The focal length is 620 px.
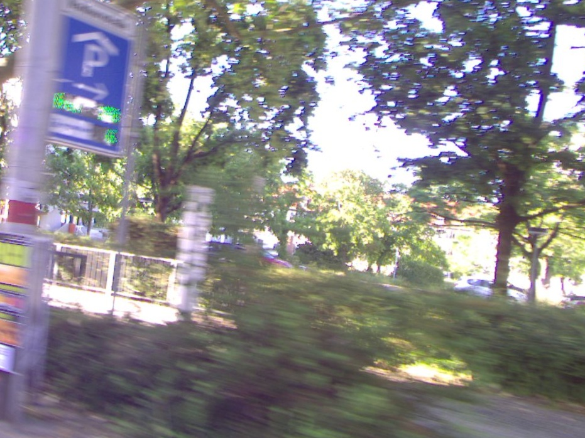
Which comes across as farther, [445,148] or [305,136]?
[305,136]

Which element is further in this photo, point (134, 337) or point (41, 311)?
point (134, 337)

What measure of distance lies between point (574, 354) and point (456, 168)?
7.13 m

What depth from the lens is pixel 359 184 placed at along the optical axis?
71.5 m

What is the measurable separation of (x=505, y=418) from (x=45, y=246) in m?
5.51

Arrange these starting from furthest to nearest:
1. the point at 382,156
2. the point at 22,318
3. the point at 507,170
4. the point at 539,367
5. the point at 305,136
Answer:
the point at 305,136, the point at 382,156, the point at 507,170, the point at 539,367, the point at 22,318

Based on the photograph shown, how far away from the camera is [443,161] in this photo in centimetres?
1553

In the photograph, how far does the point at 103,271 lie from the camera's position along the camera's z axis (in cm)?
1313

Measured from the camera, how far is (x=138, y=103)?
7475mm

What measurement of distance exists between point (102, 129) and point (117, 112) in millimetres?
257

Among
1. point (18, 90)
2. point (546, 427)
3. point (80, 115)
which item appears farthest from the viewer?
point (546, 427)

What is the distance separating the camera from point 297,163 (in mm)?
19984

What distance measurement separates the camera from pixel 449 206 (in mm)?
24430

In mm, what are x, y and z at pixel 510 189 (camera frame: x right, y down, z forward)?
(4422, -581, 14104)

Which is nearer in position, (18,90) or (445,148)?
(18,90)

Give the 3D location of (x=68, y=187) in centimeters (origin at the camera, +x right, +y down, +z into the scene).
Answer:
(-1647, -226, 4370)

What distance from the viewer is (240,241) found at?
3.84m

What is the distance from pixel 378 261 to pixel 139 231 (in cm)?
6198

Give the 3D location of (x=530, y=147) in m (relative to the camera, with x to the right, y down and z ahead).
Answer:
(4.81, -1.41, 14.16)

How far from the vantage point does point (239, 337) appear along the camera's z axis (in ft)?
13.7

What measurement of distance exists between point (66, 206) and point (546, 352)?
48.2 metres

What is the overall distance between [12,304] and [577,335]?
8236mm

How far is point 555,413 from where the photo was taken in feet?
26.7
